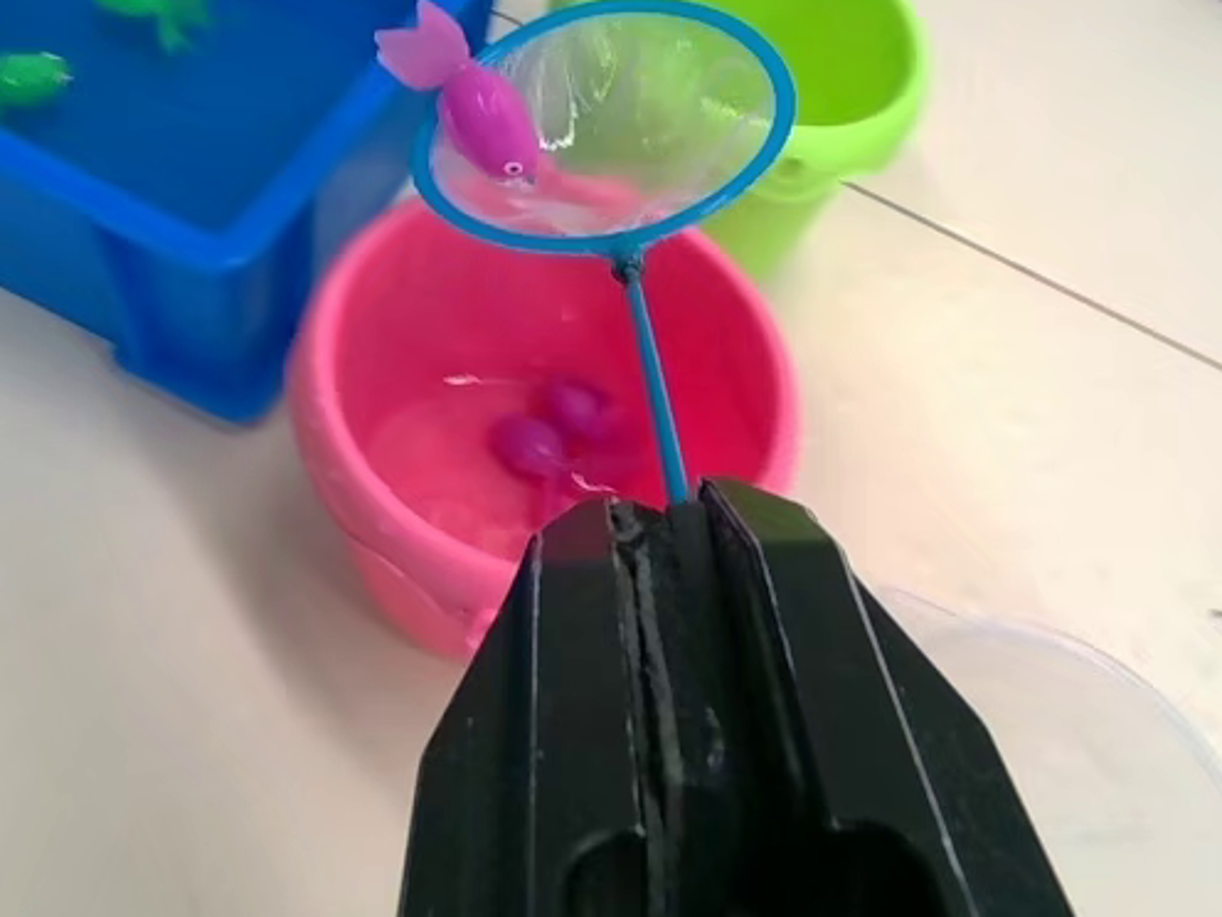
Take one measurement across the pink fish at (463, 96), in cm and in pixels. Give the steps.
True size ≈ 1.5 cm
Edges: (439, 118), (494, 69)
Size in pixels = sqrt((494 - 439)^2 + (118 - 69)^2) = 74 px
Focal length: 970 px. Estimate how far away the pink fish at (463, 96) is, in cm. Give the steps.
Depth = focal length * true size / size in pixels = 970 * 1.5 / 74 = 19.7 cm
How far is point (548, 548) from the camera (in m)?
0.074
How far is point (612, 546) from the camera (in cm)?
7.5
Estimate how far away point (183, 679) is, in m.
0.248
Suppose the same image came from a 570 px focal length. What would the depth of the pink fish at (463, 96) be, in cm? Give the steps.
Depth = focal length * true size / size in pixels = 570 * 1.5 / 74 = 11.6 cm
